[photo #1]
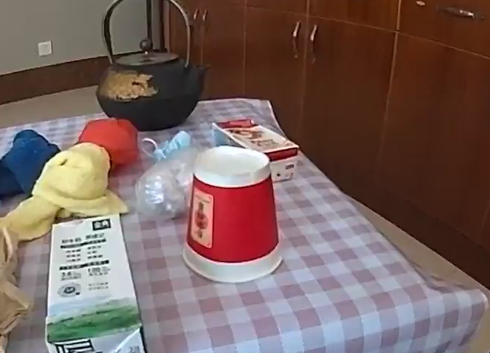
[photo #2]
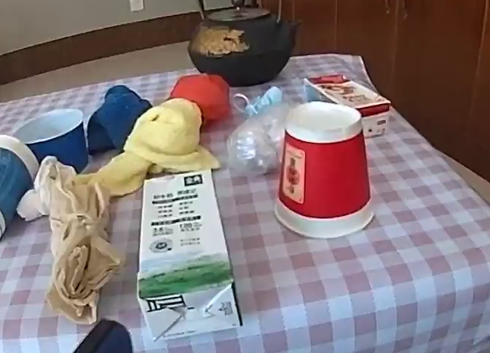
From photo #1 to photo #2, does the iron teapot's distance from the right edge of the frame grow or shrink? shrink
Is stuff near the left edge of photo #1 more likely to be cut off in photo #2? no
